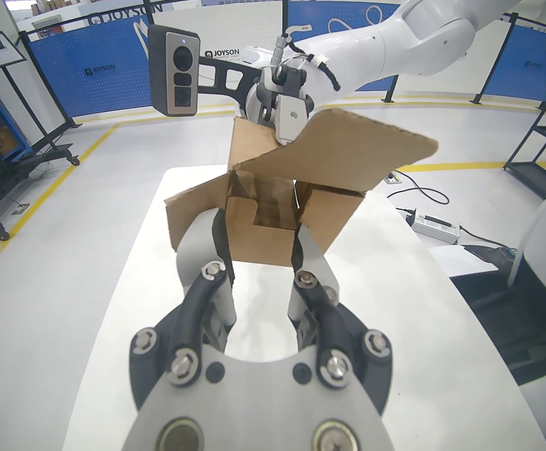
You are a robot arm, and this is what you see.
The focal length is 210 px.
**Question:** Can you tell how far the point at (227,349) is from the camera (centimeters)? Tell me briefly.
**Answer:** Seen from the camera, the point at (227,349) lies at a depth of 28.2 cm.

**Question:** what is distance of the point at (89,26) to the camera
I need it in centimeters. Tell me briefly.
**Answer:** The camera sees the point at (89,26) at a depth of 195.8 cm.

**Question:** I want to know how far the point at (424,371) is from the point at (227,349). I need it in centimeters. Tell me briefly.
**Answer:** distance from the point at (424,371) to the point at (227,349) is roughly 27.0 cm

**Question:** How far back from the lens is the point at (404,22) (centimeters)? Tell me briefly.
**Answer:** The camera sees the point at (404,22) at a depth of 27.7 cm.

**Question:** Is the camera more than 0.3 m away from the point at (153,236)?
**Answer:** Yes.

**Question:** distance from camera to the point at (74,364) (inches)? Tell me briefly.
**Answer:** The camera is separated from the point at (74,364) by 30.8 in.

